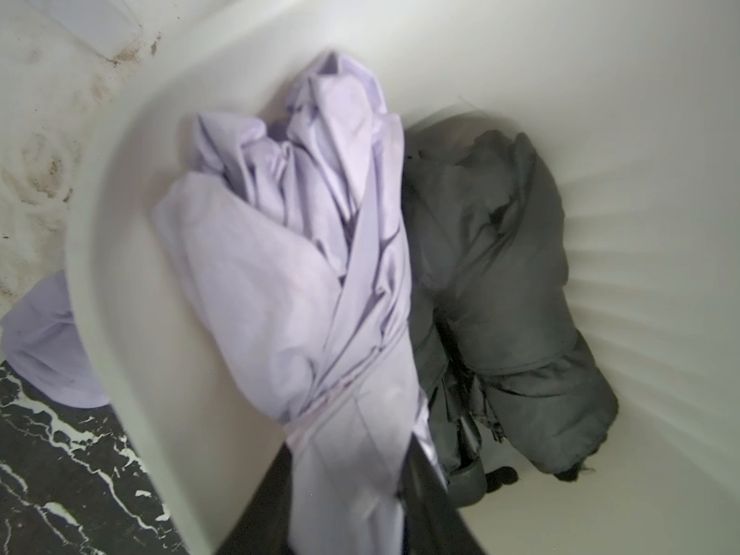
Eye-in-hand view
Q: What's the front-to-back distance from the point at x=74, y=59 to the point at x=9, y=437, relative to the camera in mm?
A: 43 millimetres
Q: Based on this photo, what's the distance between the point at x=74, y=59 and the point at x=21, y=488 in mm?
A: 275 millimetres
Q: Find the distance between the point at x=255, y=521 and the point at x=62, y=114. (in mm)
A: 230 millimetres
Q: If I'm looking through this camera, how far away is the point at x=501, y=239 in mm?
A: 113 millimetres
